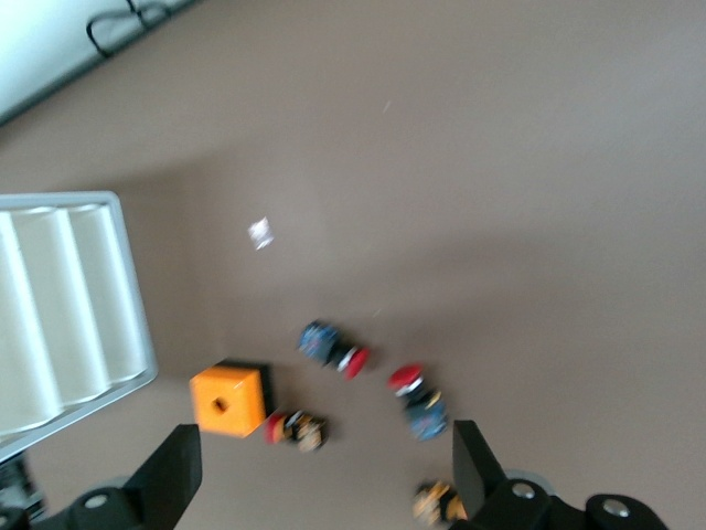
For this image, determine the depth of the spot at x=571, y=336. 42.3 centimetres.
Locate a white ridged tray and estimate the distance from the camera (centimetres). x=65, y=309, 54.9 centimetres
If you stretched a string from the spot at x=32, y=106 straight to the spot at x=588, y=462, how long would it be? 88.3 centimetres.
